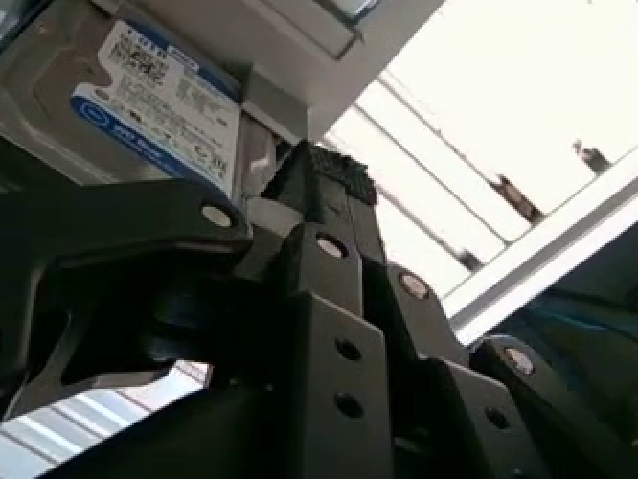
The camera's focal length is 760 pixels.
How much distance separates the camera from the spot at (326, 227)? I need it in centimeters. Answer: 14 cm
How much distance separates the camera from the spot at (374, 345)? I need it in centimeters. Answer: 10 cm
How much distance separates the camera from the spot at (389, 351)? I need it in centimeters. Answer: 12 cm
How much distance separates the camera from the spot at (43, 317)? I need it in centimeters. Answer: 9 cm
